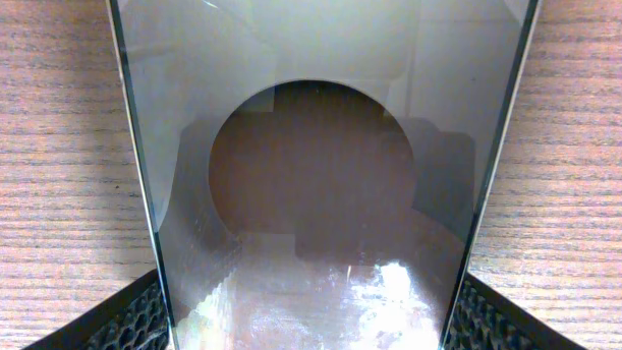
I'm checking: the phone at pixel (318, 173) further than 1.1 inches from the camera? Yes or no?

Yes

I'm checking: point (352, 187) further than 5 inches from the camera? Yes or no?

No

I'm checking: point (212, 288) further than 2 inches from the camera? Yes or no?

Yes

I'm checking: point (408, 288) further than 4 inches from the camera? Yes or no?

No

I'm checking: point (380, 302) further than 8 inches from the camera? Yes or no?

No

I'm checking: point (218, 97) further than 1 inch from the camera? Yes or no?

Yes

